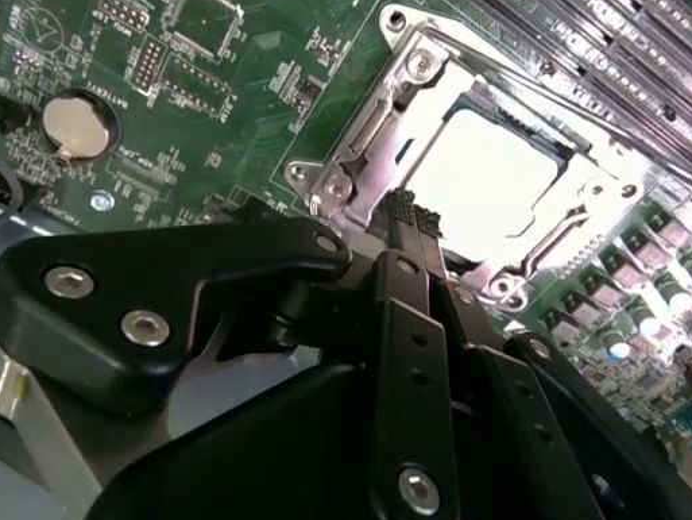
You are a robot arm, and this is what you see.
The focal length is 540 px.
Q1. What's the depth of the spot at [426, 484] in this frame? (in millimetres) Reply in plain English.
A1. From the viewpoint of this photo, the spot at [426, 484] is 64 millimetres away.

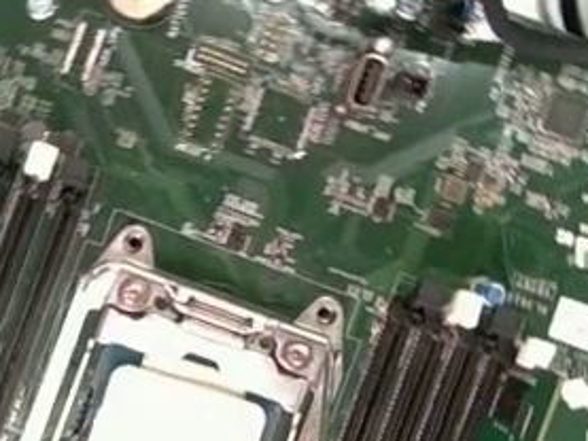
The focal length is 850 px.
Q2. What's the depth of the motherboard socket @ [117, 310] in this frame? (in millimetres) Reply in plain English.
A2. From the viewpoint of this photo, the motherboard socket @ [117, 310] is 219 millimetres away.

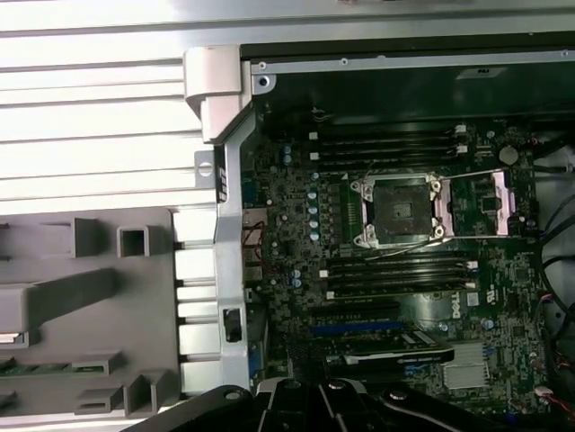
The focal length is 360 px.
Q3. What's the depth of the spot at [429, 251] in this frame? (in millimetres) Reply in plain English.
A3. From the viewpoint of this photo, the spot at [429, 251] is 361 millimetres away.

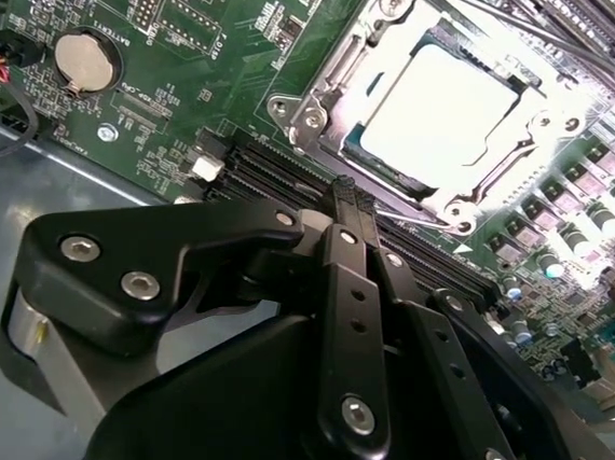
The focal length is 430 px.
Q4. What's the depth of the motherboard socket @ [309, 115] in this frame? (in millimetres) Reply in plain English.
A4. From the viewpoint of this photo, the motherboard socket @ [309, 115] is 156 millimetres away.

